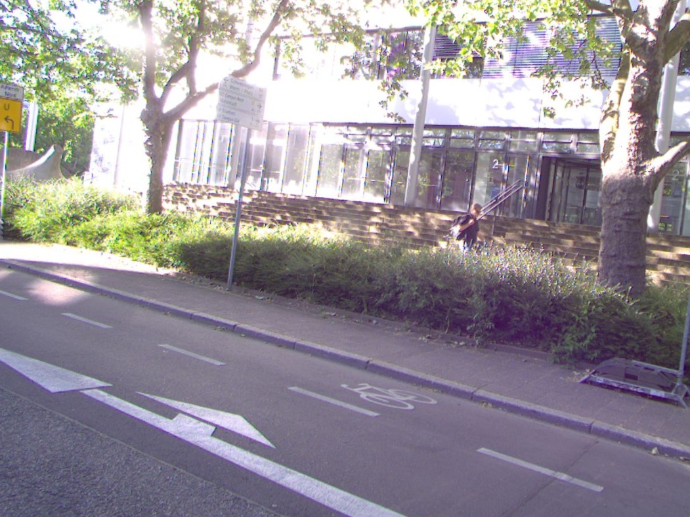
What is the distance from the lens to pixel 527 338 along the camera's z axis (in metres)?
8.65

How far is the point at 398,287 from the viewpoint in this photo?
32.3 feet

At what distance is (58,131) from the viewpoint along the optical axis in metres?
57.9

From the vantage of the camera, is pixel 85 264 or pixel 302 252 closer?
pixel 302 252

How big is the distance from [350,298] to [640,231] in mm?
4548

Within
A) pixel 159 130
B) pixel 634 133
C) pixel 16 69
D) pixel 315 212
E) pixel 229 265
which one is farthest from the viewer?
pixel 16 69

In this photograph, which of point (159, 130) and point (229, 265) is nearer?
point (229, 265)

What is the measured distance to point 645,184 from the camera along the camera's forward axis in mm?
8113

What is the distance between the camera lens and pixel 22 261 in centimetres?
1300

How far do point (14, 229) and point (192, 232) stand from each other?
5.21m

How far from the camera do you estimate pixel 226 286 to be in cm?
1200

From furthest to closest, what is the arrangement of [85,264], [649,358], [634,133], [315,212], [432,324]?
[315,212]
[85,264]
[432,324]
[634,133]
[649,358]

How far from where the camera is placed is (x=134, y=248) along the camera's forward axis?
1367cm

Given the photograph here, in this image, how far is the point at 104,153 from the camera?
3776 cm

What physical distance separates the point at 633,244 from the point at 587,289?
0.85m

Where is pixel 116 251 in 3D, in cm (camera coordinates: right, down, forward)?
(-469, -15, 1419)

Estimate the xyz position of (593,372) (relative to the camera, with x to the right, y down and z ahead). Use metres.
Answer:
(3.07, 1.35, 7.73)

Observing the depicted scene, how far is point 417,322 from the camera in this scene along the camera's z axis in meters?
9.58

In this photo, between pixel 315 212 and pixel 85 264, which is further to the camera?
pixel 315 212

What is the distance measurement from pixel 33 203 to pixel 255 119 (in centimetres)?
755

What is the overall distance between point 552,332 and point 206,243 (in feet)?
23.3

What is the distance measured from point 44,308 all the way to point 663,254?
1255cm

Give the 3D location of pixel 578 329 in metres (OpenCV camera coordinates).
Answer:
(2.96, 0.86, 7.97)
